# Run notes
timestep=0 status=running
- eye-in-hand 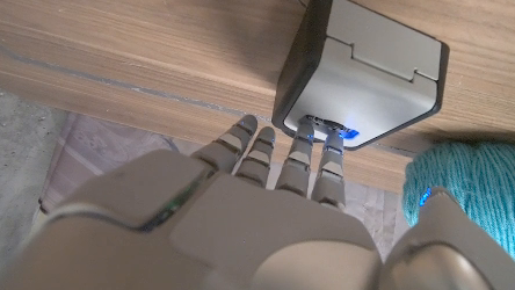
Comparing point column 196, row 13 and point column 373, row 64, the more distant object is point column 196, row 13.
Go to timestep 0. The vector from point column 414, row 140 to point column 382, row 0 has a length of 7.6 inches.
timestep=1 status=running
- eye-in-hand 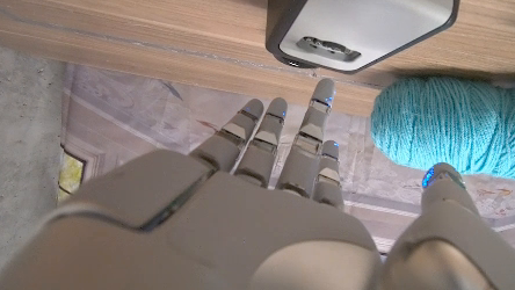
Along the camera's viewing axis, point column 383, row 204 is 23.8 inches out.
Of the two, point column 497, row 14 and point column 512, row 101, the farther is point column 512, row 101.
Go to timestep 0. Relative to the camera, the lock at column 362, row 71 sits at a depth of 4.7 inches.
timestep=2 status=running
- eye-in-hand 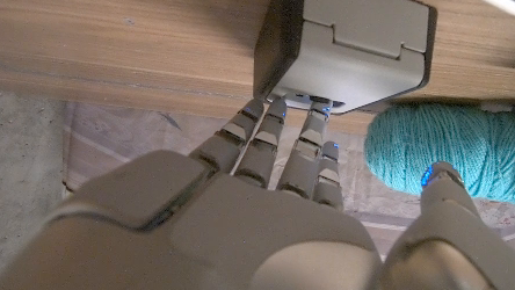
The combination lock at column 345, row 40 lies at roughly 4.5 inches from the camera.
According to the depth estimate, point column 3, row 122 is 27.8 inches from the camera.
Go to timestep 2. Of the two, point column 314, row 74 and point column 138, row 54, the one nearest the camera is point column 314, row 74.
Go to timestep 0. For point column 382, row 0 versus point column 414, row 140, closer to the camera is point column 382, row 0.
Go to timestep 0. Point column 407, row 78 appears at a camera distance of 4.8 inches.
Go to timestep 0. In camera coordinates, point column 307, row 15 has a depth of 5.6 inches.
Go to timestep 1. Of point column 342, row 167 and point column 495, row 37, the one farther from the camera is point column 342, row 167.
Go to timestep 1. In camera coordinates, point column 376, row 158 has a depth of 24.3 inches.
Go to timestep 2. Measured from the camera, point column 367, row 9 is 4.6 inches away.
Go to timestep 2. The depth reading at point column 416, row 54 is 4.7 inches.
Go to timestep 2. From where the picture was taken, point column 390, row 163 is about 11.5 inches away.
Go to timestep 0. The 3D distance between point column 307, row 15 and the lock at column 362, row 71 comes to 1.9 inches.
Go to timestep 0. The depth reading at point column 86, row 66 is 14.0 inches.
